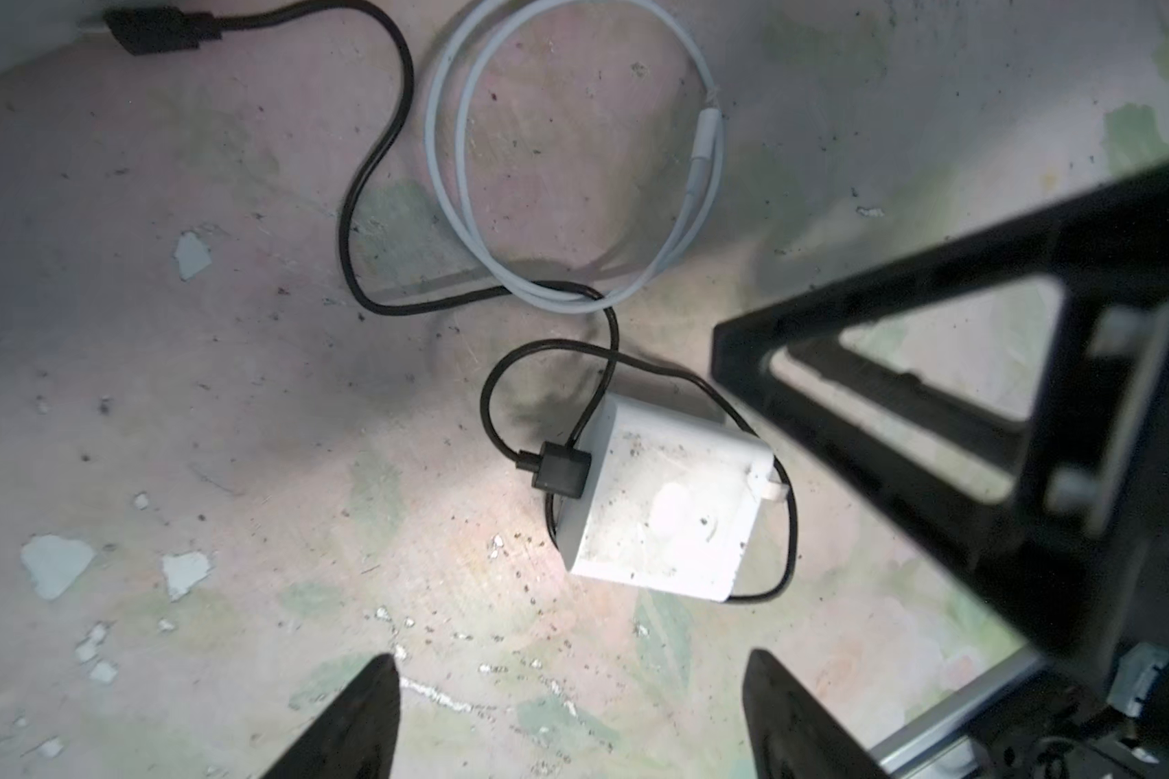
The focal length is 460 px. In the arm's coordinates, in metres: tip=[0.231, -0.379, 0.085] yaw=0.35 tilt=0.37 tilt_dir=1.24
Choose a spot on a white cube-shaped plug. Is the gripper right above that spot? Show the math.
White cube-shaped plug: pixel (656, 526)
Going straight down, the gripper lands at: (523, 511)
Error right in the image: about 0.037 m
Error up in the image: about 0.006 m, after correcting for the viewing angle (in raw pixels, the point is below the landing spot)
Image right, in the arm's axes = (cos(yaw), sin(yaw)) = (cos(0.35), sin(0.35)) = (0.939, 0.343)
Image up, in the arm's axes = (-sin(yaw), cos(yaw)) = (-0.343, 0.939)
Move = error right * image right + error up * image up = 0.037 * (0.939, 0.343) + 0.006 * (-0.343, 0.939) = (0.033, 0.018) m
Goal = tip + move = (0.231, -0.379) + (0.033, 0.018) = (0.264, -0.361) m
Distance to move = sqrt(0.033^2 + 0.018^2) = 0.038 m
Lined up (within 0.02 m)? 0.038 >= 0.02, so no
